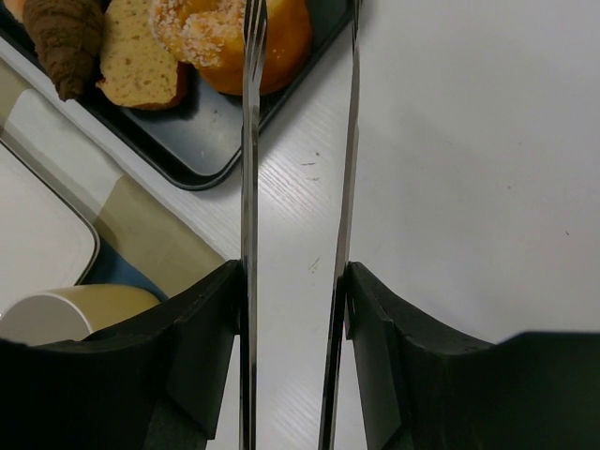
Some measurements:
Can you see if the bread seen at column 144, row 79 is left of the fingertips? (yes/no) Yes
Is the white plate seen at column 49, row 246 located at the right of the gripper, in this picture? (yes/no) No
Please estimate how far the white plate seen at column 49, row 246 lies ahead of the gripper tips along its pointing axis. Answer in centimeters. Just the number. 11.1
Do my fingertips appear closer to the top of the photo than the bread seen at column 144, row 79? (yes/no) No
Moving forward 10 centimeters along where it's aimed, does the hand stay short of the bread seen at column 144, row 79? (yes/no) Yes
